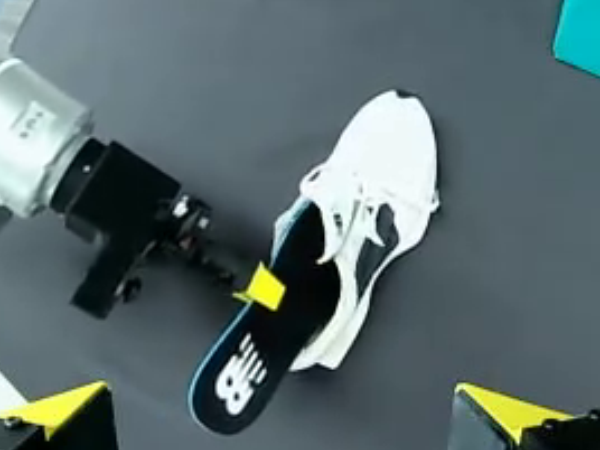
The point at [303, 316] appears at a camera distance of 40.3 centimeters.
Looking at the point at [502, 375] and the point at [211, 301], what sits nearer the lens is the point at [502, 375].
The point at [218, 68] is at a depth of 56.7 centimeters.
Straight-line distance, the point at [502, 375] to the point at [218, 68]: 48.4 centimeters.
